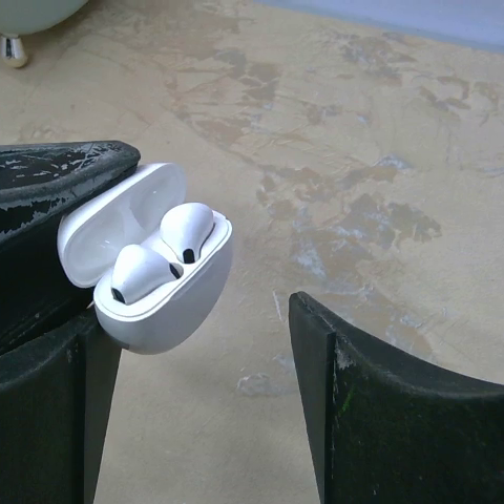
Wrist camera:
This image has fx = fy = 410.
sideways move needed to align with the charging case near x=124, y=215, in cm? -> Estimate: 2.2 centimeters left.
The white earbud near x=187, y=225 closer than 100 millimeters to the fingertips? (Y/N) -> Y
